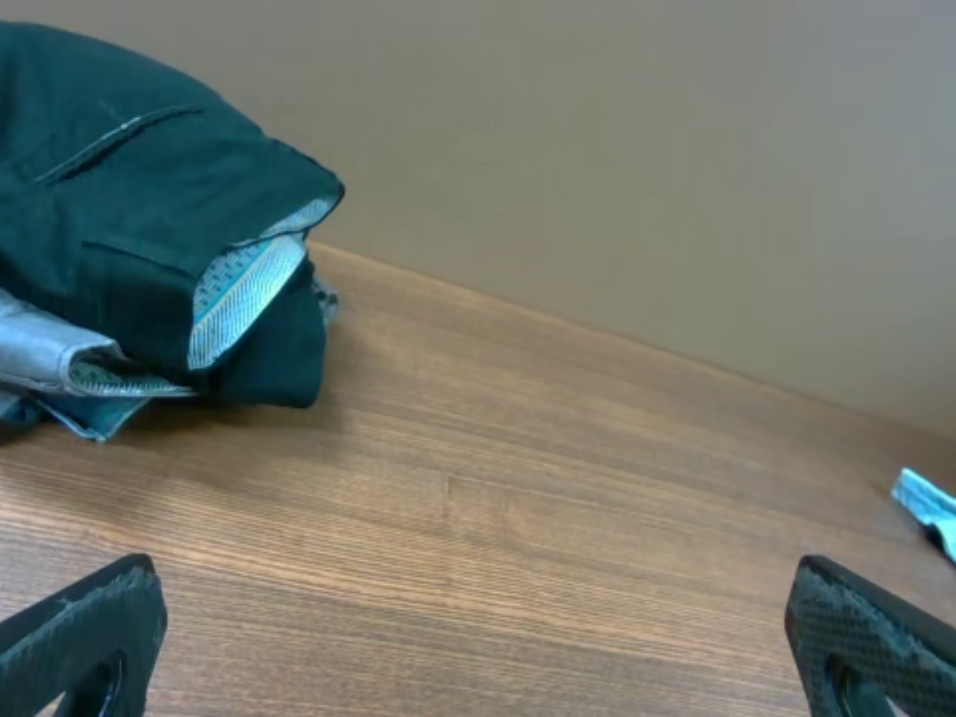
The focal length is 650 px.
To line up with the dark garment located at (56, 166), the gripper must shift left.
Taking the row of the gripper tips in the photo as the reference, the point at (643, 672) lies below it.
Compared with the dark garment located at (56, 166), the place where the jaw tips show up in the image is lower.
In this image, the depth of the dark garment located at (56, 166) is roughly 12.0 inches.
